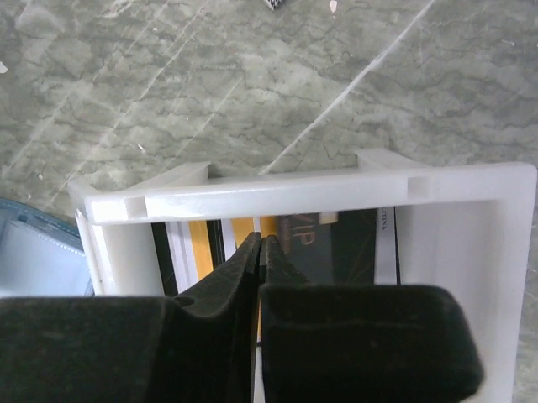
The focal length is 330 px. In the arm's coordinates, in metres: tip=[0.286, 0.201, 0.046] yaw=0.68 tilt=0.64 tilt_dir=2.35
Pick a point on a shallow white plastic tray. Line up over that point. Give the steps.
Shallow white plastic tray: at (469, 231)
Spot straight below the gripper: (272, 221)
Error right in the picture ~ 0.081 m
Error up in the picture ~ 0.009 m, after correcting for the viewing angle (in raw pixels, the point is below the landing spot)
Picture right, in the arm's axes = (cos(yaw), sin(yaw)) = (cos(0.68), sin(0.68)) = (0.778, 0.629)
Picture up, in the arm's axes = (-sin(yaw), cos(yaw)) = (-0.629, 0.778)
Move = error right * picture right + error up * picture up = 0.081 * (0.778, 0.629) + 0.009 * (-0.629, 0.778) = (0.057, 0.058) m
Goal = tip + move = (0.286, 0.201) + (0.057, 0.058) = (0.343, 0.259) m
Distance to move = sqrt(0.057**2 + 0.058**2) = 0.081 m
Lined up before the move (within 0.02 m)? 0.081 >= 0.02, so no
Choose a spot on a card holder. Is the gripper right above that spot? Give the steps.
Card holder: at (44, 264)
Spot straight below the gripper: (272, 221)
Error right in the picture ~ -0.132 m
Error up in the picture ~ -0.030 m
Picture right, in the arm's axes = (cos(yaw), sin(yaw)) = (cos(0.68), sin(0.68)) = (0.778, 0.629)
Picture up, in the arm's axes = (-sin(yaw), cos(yaw)) = (-0.629, 0.778)
Move = error right * picture right + error up * picture up = -0.132 * (0.778, 0.629) + (-0.030) * (-0.629, 0.778) = (-0.084, -0.106) m
Goal = tip + move = (0.286, 0.201) + (-0.084, -0.106) = (0.202, 0.095) m
Distance to move = sqrt((-0.084)**2 + (-0.106)**2) = 0.135 m
Lined up (within 0.02 m)? 0.135 >= 0.02, so no
